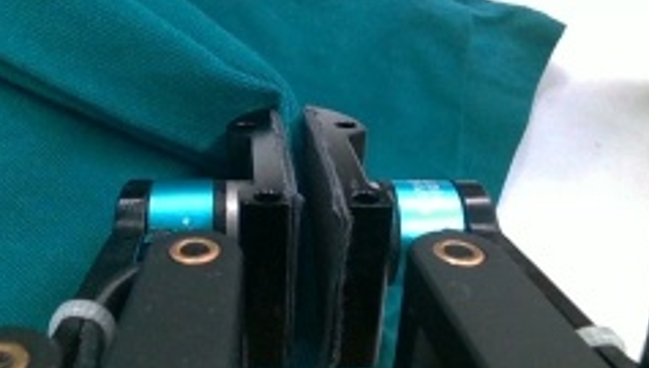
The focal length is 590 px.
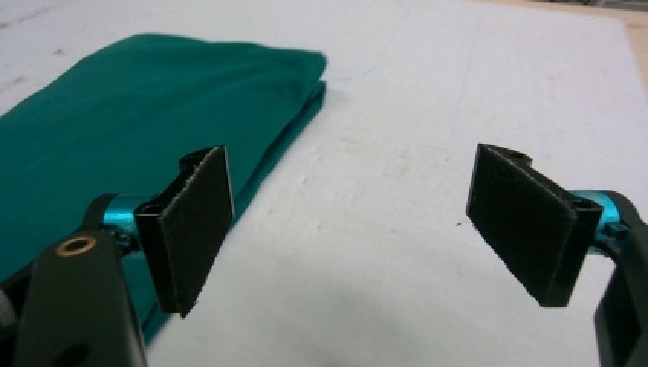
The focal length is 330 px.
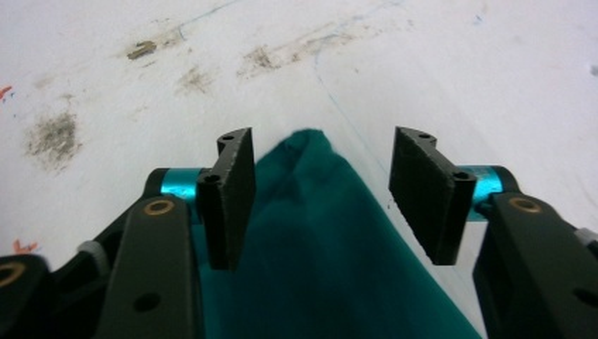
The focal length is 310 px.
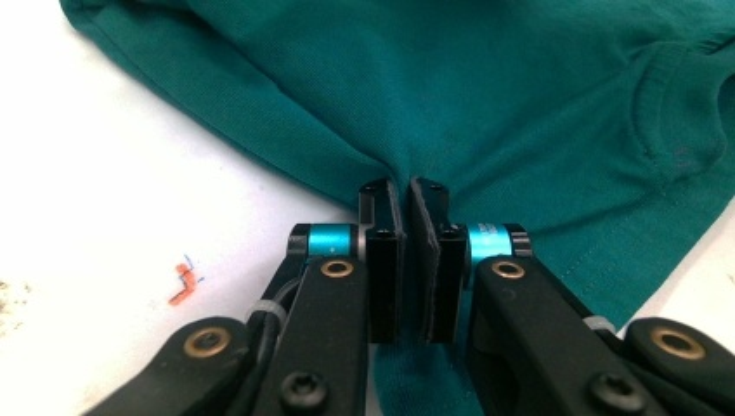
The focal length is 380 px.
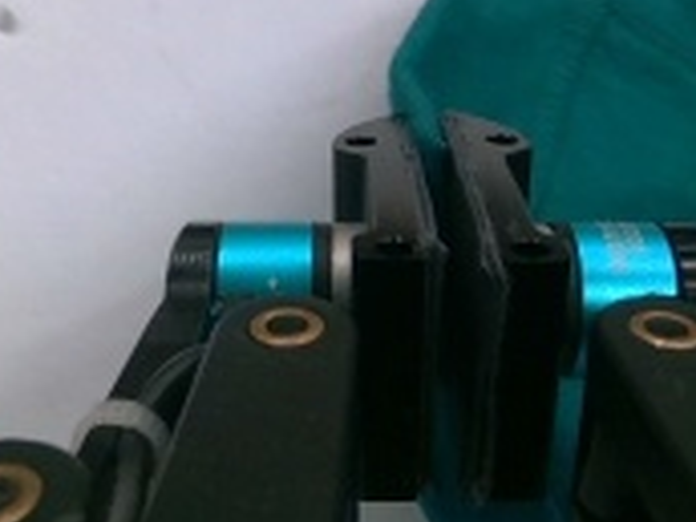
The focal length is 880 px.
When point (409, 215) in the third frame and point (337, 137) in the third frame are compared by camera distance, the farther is point (337, 137) in the third frame.
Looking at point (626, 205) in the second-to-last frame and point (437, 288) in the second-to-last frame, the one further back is point (626, 205) in the second-to-last frame.
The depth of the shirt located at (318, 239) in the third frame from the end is 0.109 m.
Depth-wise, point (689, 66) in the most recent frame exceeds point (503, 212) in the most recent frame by 0.104 m.
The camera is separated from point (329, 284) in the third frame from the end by 0.100 m.
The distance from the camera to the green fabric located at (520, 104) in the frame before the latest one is 0.129 m.
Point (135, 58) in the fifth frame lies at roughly 0.176 m from the camera.
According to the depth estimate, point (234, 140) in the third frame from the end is 0.098 m from the camera.
